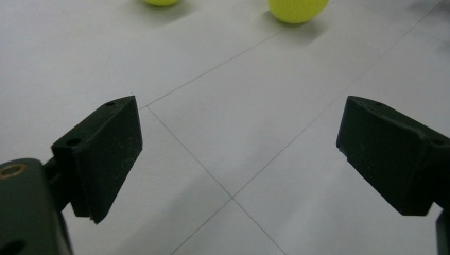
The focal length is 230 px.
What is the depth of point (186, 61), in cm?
20.7
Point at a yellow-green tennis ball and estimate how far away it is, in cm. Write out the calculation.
Location: (294, 12)
Edges: (271, 11), (321, 11)
Apparent size = 321 − 271 = 50 px
Real size ≈ 5.0 cm
Depth = focal length × real size ÷ apparent size = 230 × 5.0 ÷ 50 = 23.0 cm
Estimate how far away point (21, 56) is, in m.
0.193
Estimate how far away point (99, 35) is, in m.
0.218
